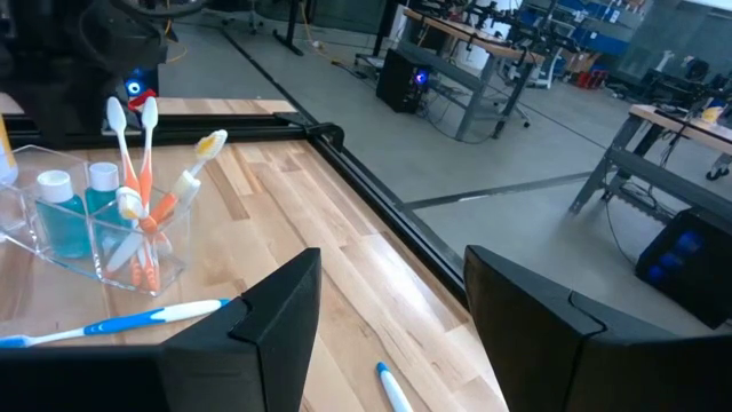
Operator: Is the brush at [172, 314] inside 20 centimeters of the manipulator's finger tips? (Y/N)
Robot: N
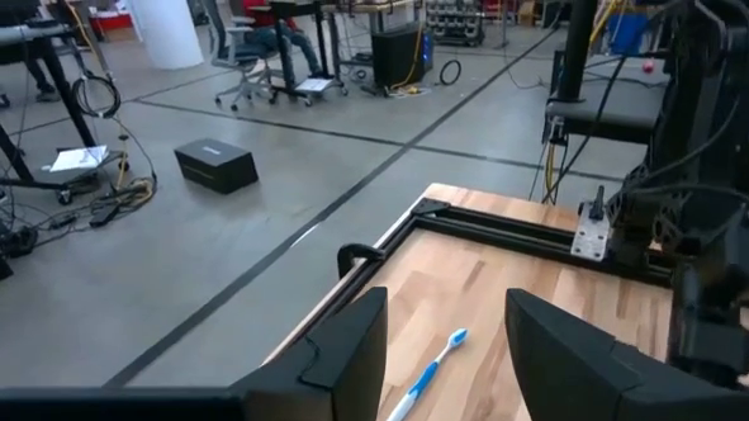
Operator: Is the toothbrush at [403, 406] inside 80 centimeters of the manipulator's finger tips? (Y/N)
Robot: Y
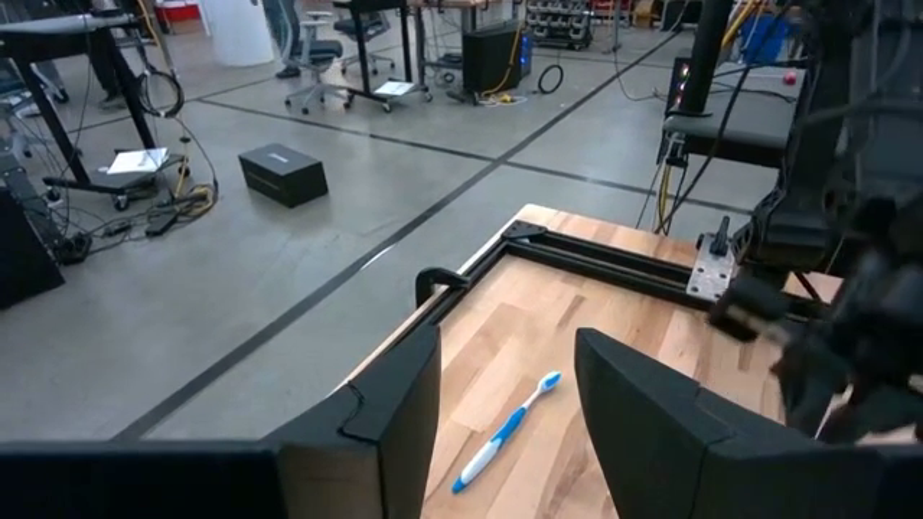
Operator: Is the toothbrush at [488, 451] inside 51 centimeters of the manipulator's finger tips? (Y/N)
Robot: Y
